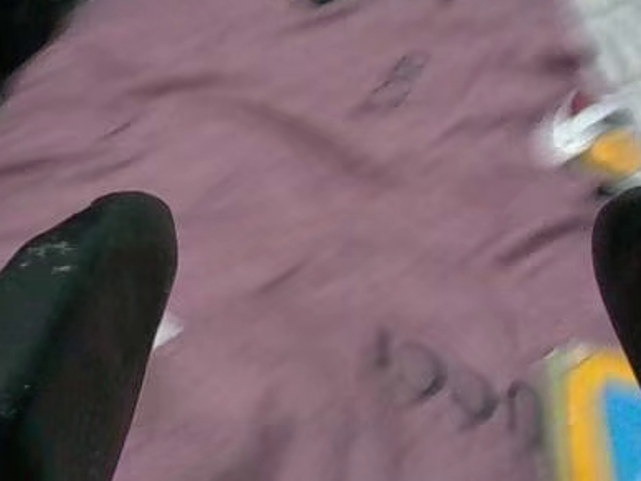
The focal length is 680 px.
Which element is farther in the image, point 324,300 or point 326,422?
point 324,300

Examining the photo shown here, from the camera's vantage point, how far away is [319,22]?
53.7cm

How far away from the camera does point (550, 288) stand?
0.323 metres

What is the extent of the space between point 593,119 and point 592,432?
257 millimetres

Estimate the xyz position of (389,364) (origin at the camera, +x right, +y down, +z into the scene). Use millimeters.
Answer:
(25, 44, 244)

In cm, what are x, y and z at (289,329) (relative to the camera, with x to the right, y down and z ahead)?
(-1.1, 3.1, 24.0)

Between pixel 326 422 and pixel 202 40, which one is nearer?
pixel 326 422

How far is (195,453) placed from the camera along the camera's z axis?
19.4 cm

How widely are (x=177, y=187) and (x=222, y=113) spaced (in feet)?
0.244

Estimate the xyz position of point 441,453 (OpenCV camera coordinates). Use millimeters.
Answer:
(40, 70, 226)

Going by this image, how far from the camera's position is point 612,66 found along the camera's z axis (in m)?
0.540

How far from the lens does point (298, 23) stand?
0.537m

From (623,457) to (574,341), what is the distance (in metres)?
0.051

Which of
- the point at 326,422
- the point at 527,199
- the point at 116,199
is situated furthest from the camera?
the point at 527,199

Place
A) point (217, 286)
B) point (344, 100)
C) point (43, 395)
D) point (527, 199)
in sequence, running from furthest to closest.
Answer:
point (344, 100)
point (527, 199)
point (217, 286)
point (43, 395)

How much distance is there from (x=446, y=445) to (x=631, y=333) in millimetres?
147

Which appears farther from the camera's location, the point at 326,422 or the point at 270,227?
the point at 270,227

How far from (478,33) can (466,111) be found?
11.9 cm

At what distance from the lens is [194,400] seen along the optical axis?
0.204 metres

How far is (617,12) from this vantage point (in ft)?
2.033

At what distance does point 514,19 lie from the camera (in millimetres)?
544

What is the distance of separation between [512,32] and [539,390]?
35.6cm

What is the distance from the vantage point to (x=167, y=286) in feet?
0.347
